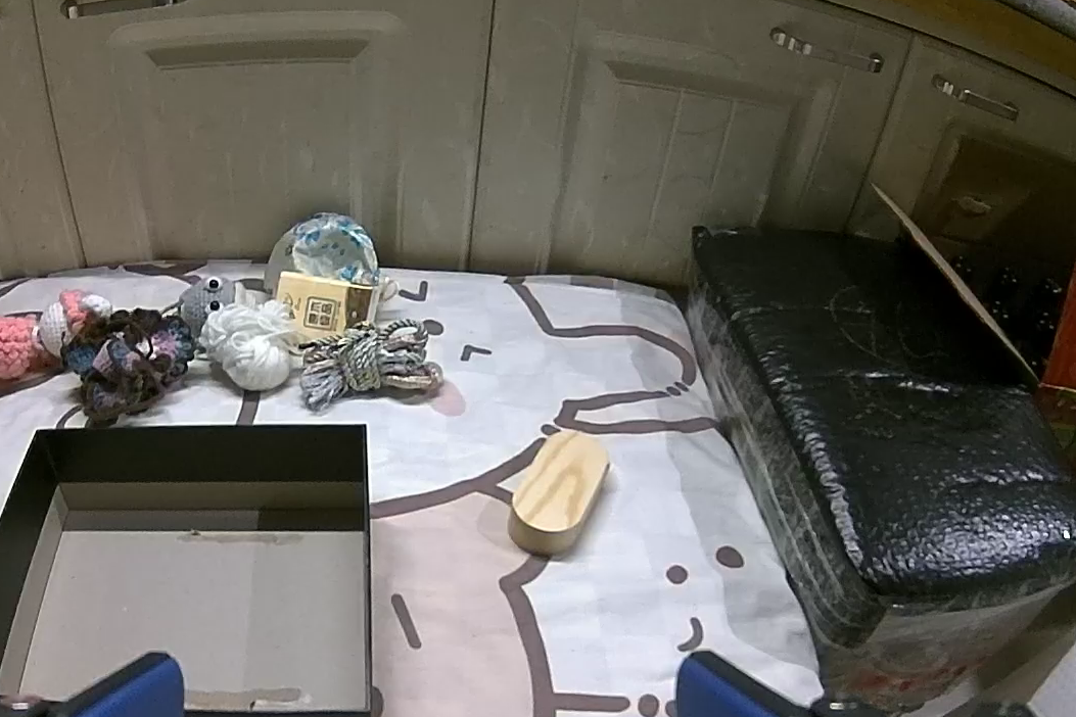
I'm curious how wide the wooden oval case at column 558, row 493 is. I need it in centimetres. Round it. 5 centimeters
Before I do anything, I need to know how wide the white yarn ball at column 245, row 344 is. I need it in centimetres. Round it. 7 centimeters
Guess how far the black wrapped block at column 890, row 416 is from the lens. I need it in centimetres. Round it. 44 centimeters
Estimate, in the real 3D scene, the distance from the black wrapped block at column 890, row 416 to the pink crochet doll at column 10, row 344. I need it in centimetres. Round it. 62 centimeters
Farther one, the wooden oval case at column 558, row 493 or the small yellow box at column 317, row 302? the small yellow box
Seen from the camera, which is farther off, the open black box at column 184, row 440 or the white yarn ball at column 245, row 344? the white yarn ball
